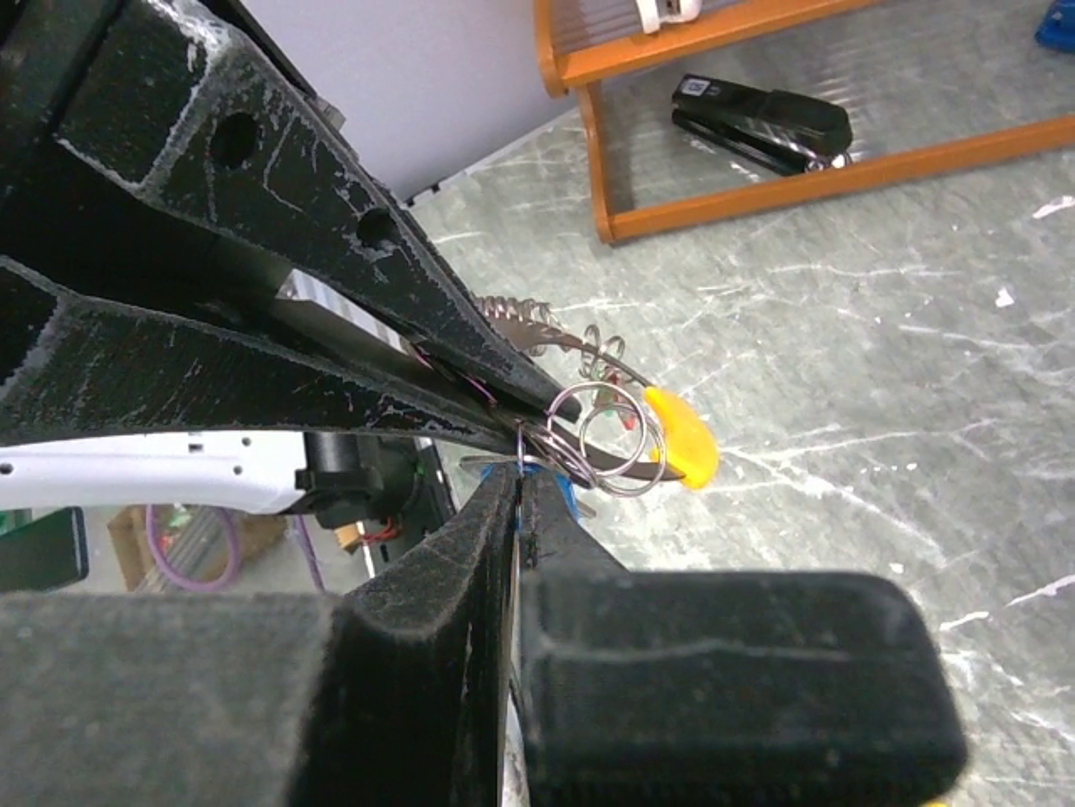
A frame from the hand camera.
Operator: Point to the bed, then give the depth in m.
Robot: Not in view.
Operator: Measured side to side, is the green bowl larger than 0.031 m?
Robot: Not in this picture.
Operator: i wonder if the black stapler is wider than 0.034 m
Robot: Yes.
